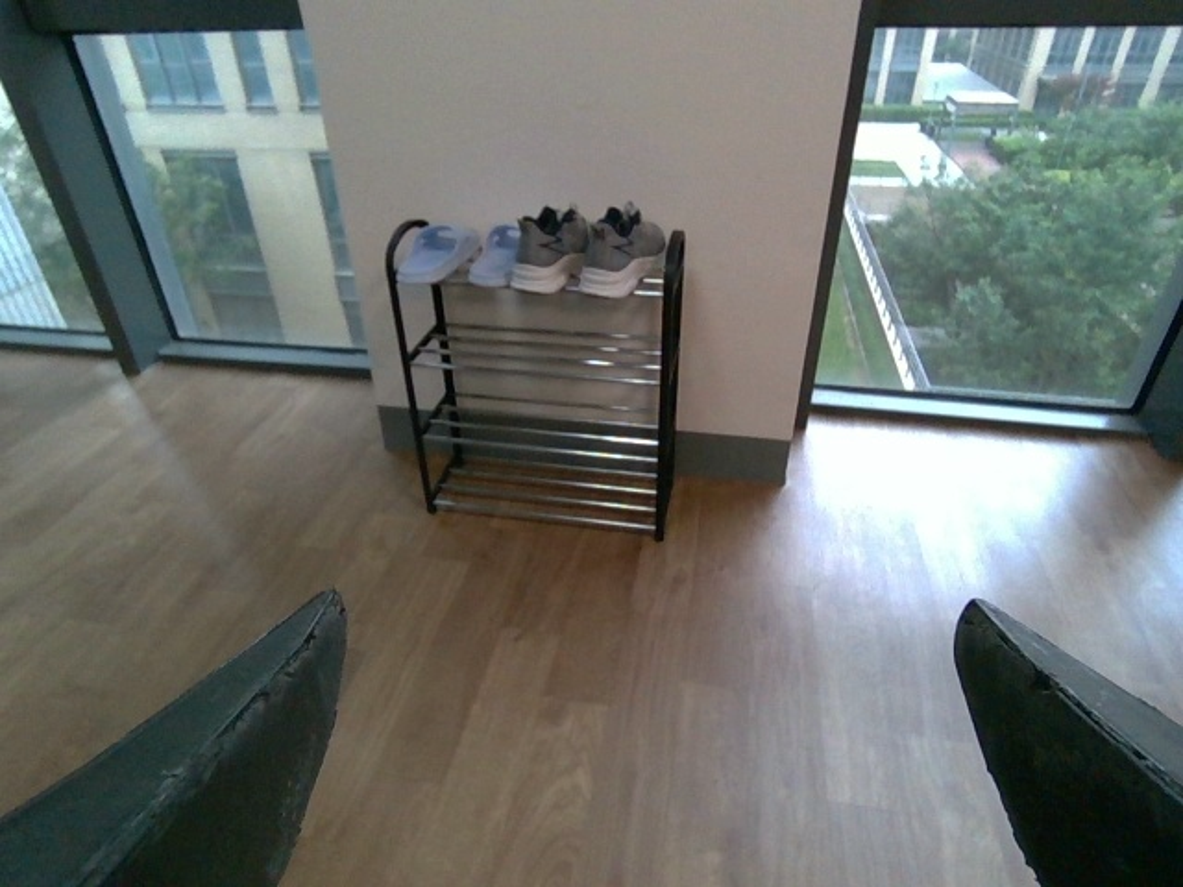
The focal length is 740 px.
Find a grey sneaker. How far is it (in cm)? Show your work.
Position in the image: (551, 244)
Endpoints: (544, 291), (557, 213)
Size in the image = √((557 − 544)² + (291 − 213)²) = 79 px
True size ≈ 12.5 cm
Depth = focal length × true size ÷ size in the image = 740 × 12.5 ÷ 79 = 117.1 cm
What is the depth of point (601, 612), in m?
1.223
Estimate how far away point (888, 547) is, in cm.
134.6
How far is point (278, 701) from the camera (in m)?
0.081
